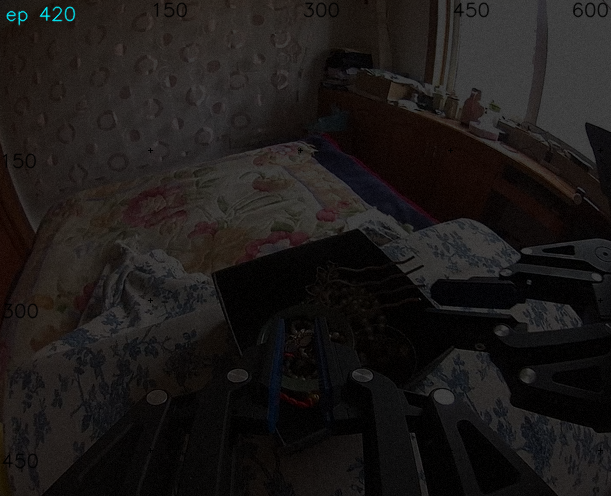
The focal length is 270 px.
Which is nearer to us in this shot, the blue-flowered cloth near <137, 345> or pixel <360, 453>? pixel <360, 453>
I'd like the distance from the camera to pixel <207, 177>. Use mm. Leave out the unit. 1023
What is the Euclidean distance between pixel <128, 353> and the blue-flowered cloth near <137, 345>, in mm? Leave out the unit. 12
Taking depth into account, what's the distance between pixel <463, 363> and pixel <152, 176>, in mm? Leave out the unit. 1260
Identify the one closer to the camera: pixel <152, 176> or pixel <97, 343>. pixel <97, 343>
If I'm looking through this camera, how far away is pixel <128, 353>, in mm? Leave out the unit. 176
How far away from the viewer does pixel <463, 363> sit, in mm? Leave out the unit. 183
